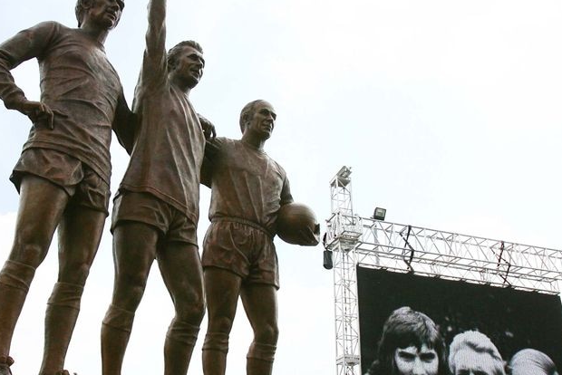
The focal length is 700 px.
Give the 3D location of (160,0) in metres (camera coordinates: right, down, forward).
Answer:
(-0.88, -1.37, 5.09)

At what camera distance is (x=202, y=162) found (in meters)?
5.94

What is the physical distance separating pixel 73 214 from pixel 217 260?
1.35 m

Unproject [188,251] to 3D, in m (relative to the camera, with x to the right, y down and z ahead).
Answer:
(-0.66, 0.46, 4.98)

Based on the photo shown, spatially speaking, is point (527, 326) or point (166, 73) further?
point (527, 326)

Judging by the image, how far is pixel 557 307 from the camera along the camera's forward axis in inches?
640

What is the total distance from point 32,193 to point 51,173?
0.17 meters

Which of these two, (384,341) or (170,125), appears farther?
(384,341)

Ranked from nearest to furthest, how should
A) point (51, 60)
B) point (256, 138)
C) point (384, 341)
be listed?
point (51, 60)
point (256, 138)
point (384, 341)

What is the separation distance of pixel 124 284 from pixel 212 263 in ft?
3.25

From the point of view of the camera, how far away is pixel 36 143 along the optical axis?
169 inches

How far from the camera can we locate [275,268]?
5.75 meters

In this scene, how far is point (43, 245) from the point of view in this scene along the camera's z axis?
13.2 ft

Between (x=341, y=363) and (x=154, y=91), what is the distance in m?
11.4

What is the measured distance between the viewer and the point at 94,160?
449 centimetres

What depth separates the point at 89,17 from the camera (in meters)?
5.05

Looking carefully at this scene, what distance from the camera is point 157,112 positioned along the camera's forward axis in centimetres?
517

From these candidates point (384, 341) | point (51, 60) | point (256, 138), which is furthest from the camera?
point (384, 341)

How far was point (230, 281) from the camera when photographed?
5406 mm

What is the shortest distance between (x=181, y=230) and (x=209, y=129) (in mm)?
1295

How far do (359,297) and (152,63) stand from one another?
32.6 ft

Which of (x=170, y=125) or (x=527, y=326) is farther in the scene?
(x=527, y=326)

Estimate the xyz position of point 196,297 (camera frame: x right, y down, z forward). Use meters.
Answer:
(-0.59, 0.77, 4.91)
